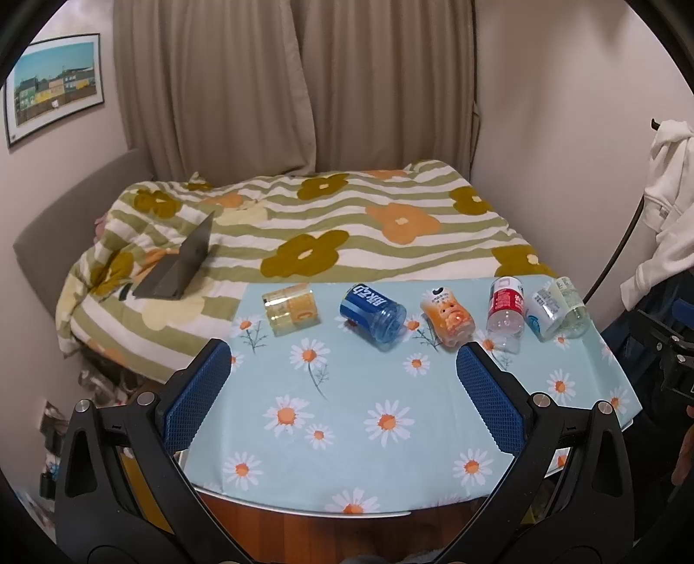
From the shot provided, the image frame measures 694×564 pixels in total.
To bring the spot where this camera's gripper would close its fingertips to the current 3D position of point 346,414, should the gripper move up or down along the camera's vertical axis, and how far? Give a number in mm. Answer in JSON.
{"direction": "down", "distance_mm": 162}

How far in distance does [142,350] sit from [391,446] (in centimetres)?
81.1

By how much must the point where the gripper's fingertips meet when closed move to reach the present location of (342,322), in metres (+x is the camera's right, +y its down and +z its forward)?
(-0.005, 0.060, 0.310)

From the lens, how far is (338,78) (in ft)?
4.022

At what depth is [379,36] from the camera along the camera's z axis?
1.042 metres

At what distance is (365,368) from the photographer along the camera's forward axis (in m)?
0.370

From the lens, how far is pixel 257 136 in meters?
1.356

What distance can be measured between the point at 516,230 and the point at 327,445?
1.241 metres

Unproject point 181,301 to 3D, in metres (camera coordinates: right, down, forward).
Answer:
(-0.529, 0.116, 0.741)

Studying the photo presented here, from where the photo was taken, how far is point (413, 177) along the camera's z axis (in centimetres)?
139.8

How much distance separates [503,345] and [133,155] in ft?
6.584

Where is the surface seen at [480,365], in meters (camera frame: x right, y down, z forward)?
(0.052, 0.038, 0.088)

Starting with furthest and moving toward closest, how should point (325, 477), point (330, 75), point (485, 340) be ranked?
point (330, 75) > point (485, 340) > point (325, 477)

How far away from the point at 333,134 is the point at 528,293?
138.0 centimetres

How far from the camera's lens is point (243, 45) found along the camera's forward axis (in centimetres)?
99.2

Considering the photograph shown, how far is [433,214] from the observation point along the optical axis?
105.3cm

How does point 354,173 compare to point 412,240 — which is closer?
point 412,240

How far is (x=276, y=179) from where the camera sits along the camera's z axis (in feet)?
4.619

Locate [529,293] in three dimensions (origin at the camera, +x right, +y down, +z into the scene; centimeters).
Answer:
(38.1, 5.8, 45.8)

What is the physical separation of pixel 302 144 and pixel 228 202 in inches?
20.25

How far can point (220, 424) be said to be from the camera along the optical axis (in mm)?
291

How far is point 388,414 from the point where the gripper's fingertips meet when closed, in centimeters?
24.9

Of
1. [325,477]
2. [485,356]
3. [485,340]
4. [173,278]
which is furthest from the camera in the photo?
[173,278]

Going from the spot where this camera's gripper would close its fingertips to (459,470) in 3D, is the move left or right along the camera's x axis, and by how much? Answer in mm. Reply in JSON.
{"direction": "right", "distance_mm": 140}

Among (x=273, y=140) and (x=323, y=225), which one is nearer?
(x=323, y=225)

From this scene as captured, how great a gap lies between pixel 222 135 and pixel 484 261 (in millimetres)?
1537

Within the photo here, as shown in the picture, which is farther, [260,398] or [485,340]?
[485,340]
